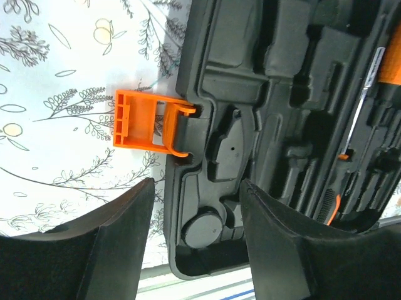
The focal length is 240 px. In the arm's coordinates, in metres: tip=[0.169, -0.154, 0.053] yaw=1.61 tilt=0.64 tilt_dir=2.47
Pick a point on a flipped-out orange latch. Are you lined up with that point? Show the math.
Flipped-out orange latch: pixel (143, 118)
Going straight down, the gripper lands at: (186, 173)
Error right in the picture ≈ -0.020 m
Error up in the picture ≈ 0.033 m
Picture right, in the arm's axes = (cos(yaw), sin(yaw)) = (cos(1.61), sin(1.61)) = (-0.039, 0.999)
Picture up, in the arm's axes = (-sin(yaw), cos(yaw)) = (-0.999, -0.039)
Move = error right × picture right + error up × picture up = -0.020 × (-0.039, 0.999) + 0.033 × (-0.999, -0.039) = (-0.032, -0.021) m
Goal = tip + move = (0.169, -0.154) + (-0.032, -0.021) = (0.137, -0.175) m
Distance to move = √((-0.032)² + (-0.021)²) = 0.038 m
Lined up (within 0.02 m)? 0.038 ≥ 0.02, so no
